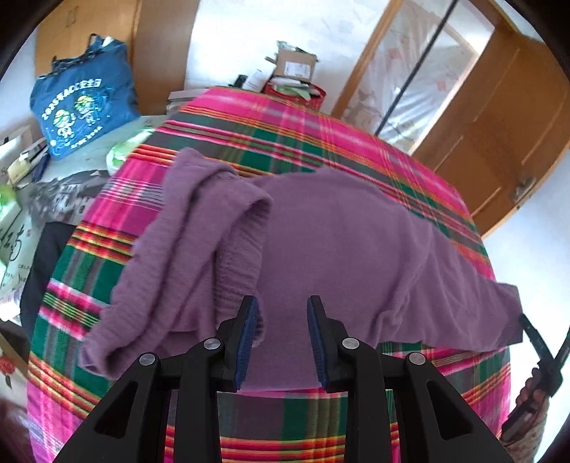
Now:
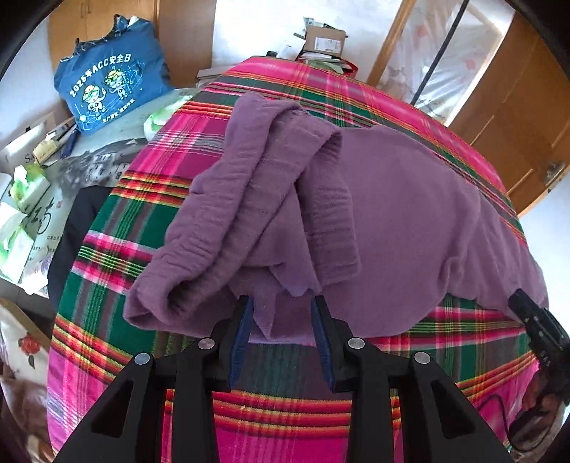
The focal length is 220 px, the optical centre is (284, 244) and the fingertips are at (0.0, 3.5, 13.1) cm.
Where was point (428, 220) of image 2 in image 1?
[365, 271]
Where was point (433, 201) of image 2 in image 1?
[373, 250]
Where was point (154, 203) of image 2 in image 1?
[103, 258]
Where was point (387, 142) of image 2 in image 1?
[331, 186]
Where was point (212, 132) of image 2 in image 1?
[158, 183]
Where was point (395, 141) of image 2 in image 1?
[341, 183]
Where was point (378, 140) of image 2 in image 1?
[321, 184]
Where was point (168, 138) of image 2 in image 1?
[118, 187]
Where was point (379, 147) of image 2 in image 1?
[321, 193]
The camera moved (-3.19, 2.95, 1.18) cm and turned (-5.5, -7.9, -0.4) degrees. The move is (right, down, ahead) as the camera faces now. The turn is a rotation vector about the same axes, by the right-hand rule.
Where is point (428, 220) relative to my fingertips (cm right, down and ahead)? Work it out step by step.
Match in image 1: (365, 271)
Lens distortion: too large to triangulate
Depth ≈ 17.1 cm
Right of the camera ≈ 13.3 cm
Down from the camera ≈ -2.3 cm
From the fingertips = (right, down, depth) - fingertips = (13.3, -2.3, 17.1) - (0.0, 3.5, 13.1) = (13.3, -5.8, 4.0) cm
Is that point where the fingertips would close? no
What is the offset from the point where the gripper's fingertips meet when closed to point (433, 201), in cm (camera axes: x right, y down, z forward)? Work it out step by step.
Match in image 1: (373, 250)
Lens distortion: too large to triangulate
Depth ≈ 18.1 cm
Right of the camera ≈ 15.0 cm
Down from the camera ≈ -4.4 cm
From the fingertips = (right, down, depth) - fingertips = (15.0, -4.4, 18.1) - (0.0, 3.5, 13.1) = (15.0, -7.9, 5.0) cm
Is that point where the fingertips would close? no
